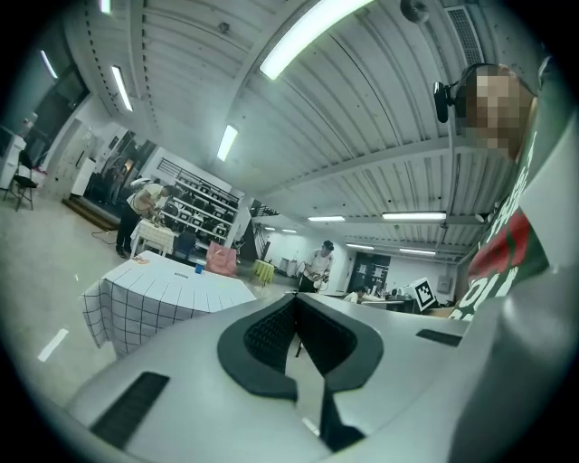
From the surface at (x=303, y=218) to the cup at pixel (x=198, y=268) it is 438.6 centimetres.
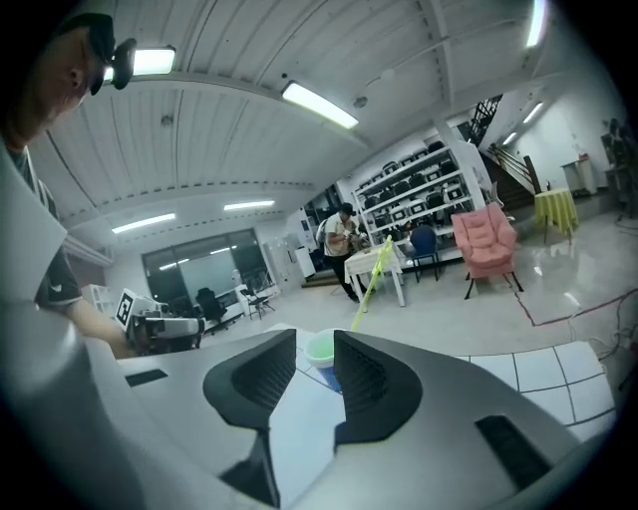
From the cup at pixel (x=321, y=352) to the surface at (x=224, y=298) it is 468.7 centimetres.
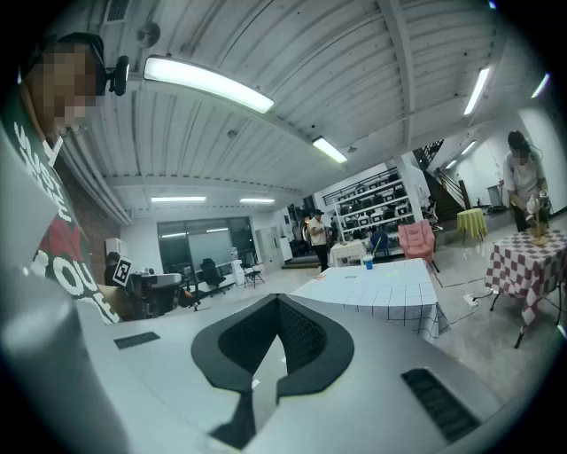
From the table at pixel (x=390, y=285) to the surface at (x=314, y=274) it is 328.3 centimetres.
